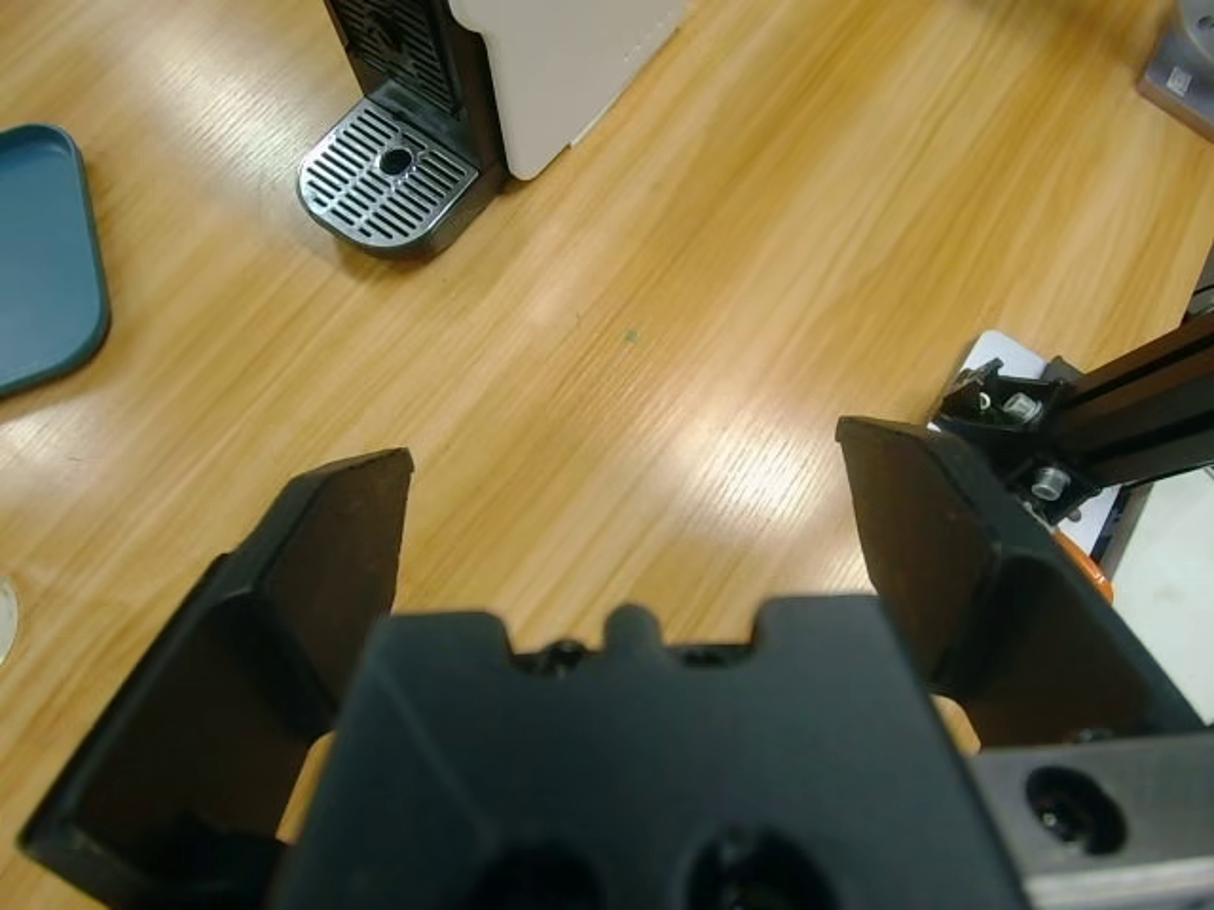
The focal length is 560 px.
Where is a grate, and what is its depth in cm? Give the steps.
Position in the image: (376, 181)
Endpoints: (319, 144), (437, 223)
Size in pixels = sqrt((437 - 319)^2 + (223 - 144)^2) = 142 px
Actual size ≈ 8.1 cm
Distance = focal length * actual size / size in pixels = 560 * 8.1 / 142 = 31.9 cm
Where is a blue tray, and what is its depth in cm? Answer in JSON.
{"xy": [52, 279], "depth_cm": 30.9}
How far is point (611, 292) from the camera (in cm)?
33.1
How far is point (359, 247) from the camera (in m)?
0.305
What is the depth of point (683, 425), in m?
0.316
